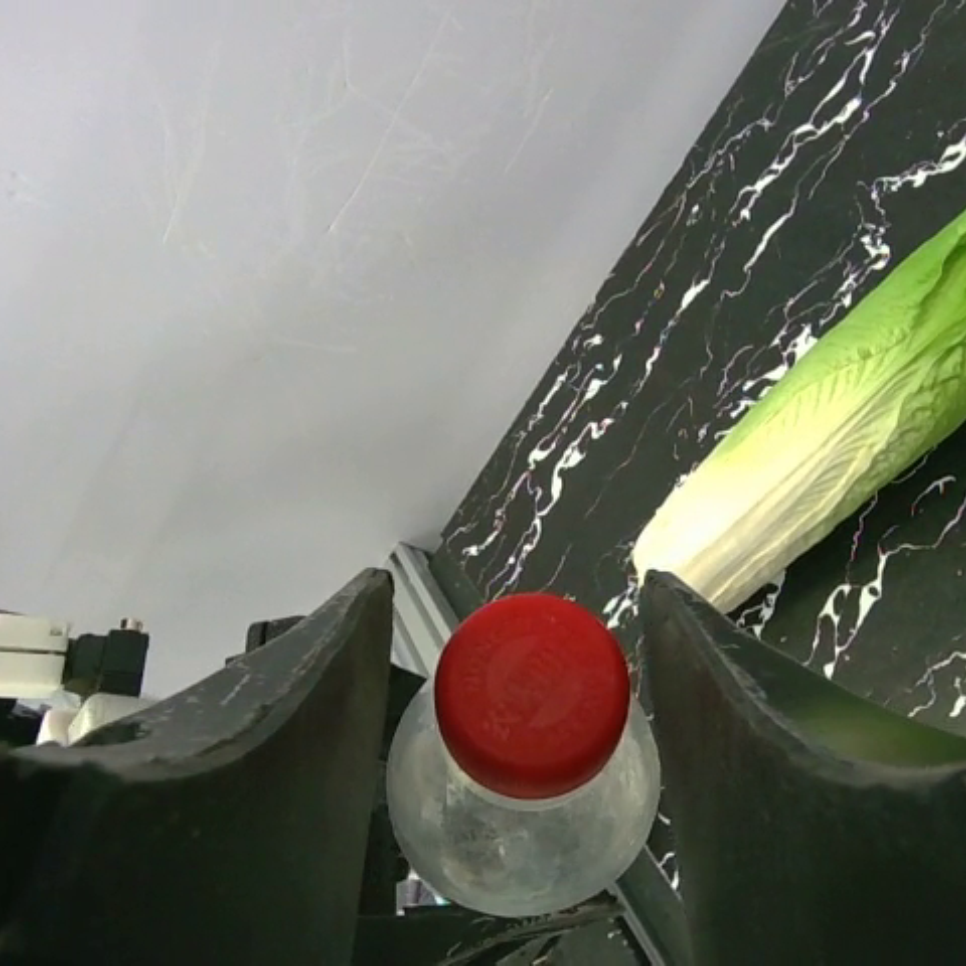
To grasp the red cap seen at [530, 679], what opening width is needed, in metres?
Probably around 0.030 metres.
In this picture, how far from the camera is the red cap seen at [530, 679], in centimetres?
About 12.3 centimetres.
